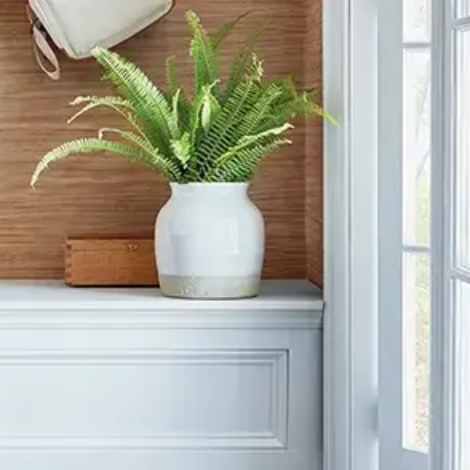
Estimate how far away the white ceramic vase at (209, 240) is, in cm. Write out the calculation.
Edges: (209, 182), (209, 299)
Actual span: about 21.9 cm
Apparent span = 299 - 182 = 117 px
Focal length: about 1520 px
Distance from the camera = focal length * actual span / apparent span = 1520 * 21.9 / 117 = 284.5 cm
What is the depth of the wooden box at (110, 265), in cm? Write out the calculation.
Edges: (63, 262), (155, 262)
Actual span: about 18.1 cm
Apparent span = 155 - 63 = 92 px
Distance from the camera = focal length * actual span / apparent span = 1520 * 18.1 / 92 = 299.0 cm
